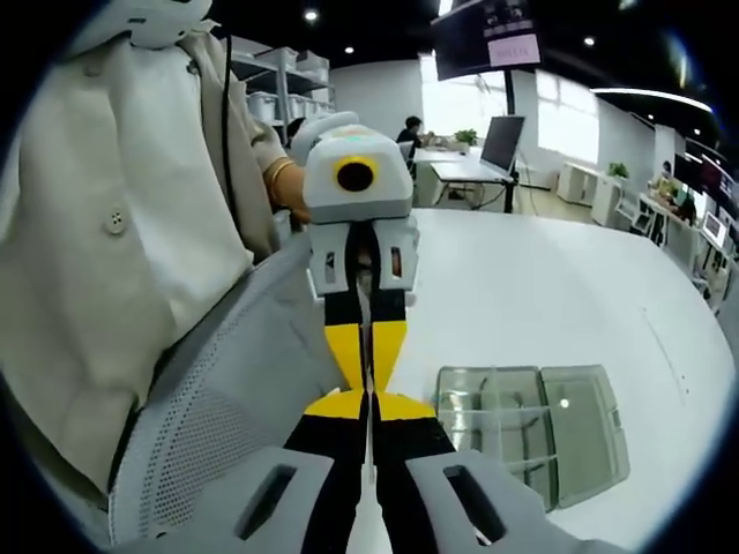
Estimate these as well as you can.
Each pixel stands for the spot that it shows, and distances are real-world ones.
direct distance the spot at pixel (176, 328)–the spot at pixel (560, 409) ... 36.3 cm
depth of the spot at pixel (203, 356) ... 16.1 cm
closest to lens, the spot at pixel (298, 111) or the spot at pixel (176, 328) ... The spot at pixel (176, 328)
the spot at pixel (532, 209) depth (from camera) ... 284.0 cm
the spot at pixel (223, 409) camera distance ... 15.9 cm
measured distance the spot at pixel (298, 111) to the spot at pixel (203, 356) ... 238.1 cm
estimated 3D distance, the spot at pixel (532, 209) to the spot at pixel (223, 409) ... 382.1 cm
